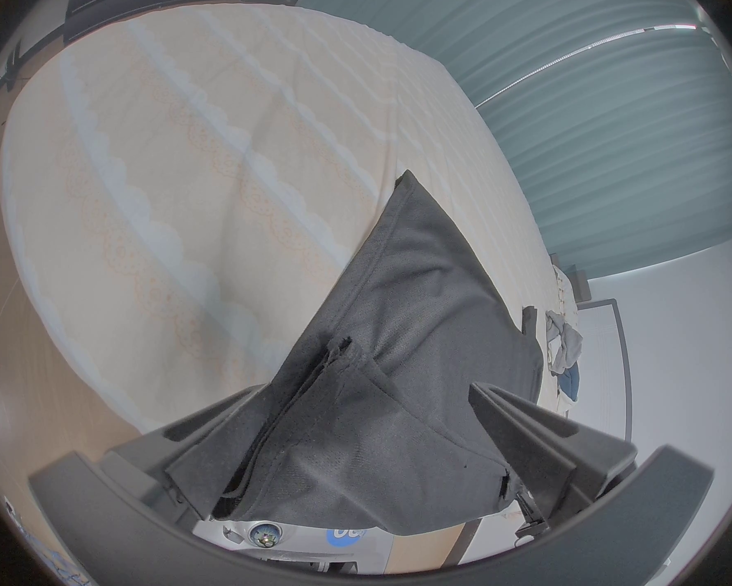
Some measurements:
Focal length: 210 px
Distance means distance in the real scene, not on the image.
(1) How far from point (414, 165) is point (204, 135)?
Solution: Best guess: 0.224 m.
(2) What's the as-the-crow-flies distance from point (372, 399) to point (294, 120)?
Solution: 0.223 m
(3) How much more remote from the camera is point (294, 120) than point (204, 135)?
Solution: Roughly 0.046 m farther from the camera.
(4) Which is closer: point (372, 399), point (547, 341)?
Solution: Point (372, 399), I think.
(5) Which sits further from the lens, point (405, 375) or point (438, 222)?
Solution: I think point (438, 222).
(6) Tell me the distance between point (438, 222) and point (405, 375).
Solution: Straight line: 0.154 m.
